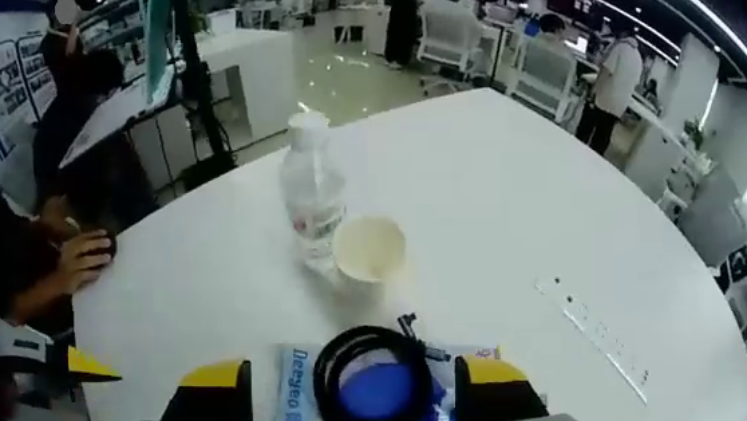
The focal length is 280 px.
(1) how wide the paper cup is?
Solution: Looks like 0.061 m.
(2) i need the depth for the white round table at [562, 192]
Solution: I'd say 0.423 m.
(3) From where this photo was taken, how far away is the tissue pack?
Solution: 0.214 m, roughly.
